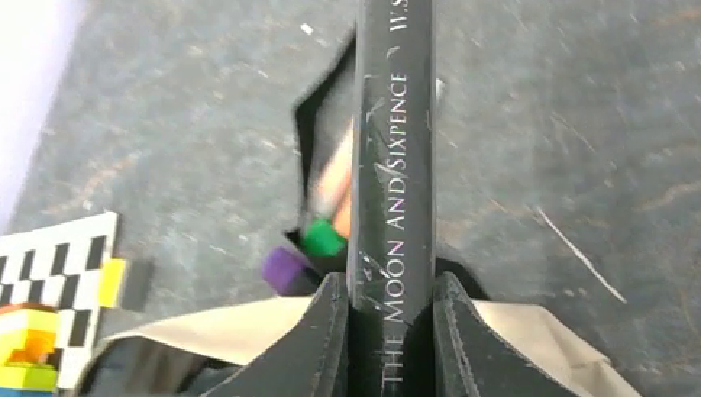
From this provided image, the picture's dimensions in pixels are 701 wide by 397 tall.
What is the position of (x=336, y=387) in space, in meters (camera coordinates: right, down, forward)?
(-0.002, 0.025, 0.082)

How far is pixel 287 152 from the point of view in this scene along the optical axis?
0.493 m

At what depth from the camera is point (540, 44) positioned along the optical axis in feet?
1.207

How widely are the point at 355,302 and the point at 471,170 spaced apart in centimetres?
26.5

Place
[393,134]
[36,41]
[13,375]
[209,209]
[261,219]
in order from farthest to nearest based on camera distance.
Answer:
[36,41] → [13,375] → [209,209] → [261,219] → [393,134]

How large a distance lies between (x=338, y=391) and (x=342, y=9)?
458mm

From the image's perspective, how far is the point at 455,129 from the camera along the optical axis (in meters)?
0.391

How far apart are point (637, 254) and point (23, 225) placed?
71.4 centimetres

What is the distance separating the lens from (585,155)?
1.075ft

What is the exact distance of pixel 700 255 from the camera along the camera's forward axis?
275 millimetres

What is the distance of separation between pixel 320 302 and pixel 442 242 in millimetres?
256

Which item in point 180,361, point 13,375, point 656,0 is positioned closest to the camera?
point 656,0

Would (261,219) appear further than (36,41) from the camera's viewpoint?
No

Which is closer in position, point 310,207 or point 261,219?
point 310,207

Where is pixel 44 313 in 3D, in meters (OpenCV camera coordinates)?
(-0.300, 0.114, 0.638)

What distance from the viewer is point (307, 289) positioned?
41.1cm

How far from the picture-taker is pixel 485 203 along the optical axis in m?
0.359

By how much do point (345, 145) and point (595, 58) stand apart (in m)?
0.172

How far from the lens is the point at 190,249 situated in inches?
21.17

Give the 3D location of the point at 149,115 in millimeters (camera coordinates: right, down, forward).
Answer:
(-202, -84, 655)

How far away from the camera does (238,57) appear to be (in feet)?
1.904

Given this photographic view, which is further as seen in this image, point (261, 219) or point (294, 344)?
point (261, 219)

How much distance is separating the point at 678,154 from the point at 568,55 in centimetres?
9.1
